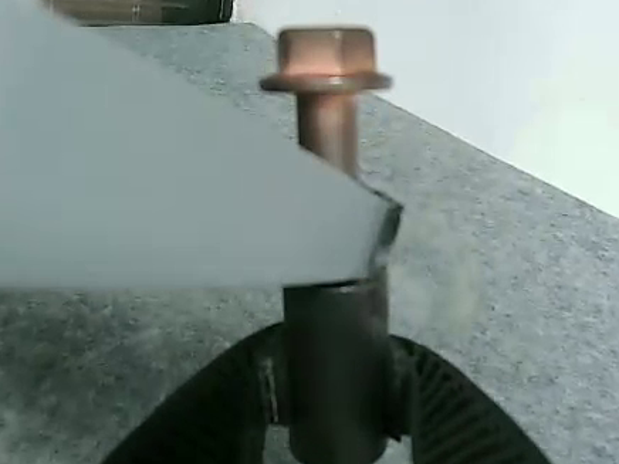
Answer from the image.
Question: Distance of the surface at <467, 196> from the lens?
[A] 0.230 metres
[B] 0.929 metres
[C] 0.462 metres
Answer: C

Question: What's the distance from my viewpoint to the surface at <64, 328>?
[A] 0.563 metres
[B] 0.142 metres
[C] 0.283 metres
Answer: C

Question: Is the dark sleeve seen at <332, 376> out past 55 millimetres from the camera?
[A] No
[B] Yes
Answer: B

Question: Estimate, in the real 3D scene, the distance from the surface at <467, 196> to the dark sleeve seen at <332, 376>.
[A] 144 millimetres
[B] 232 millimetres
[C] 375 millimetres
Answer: C

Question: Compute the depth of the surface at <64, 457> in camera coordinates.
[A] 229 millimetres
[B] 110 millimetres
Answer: A

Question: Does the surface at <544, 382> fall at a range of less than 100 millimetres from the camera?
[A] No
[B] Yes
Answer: A

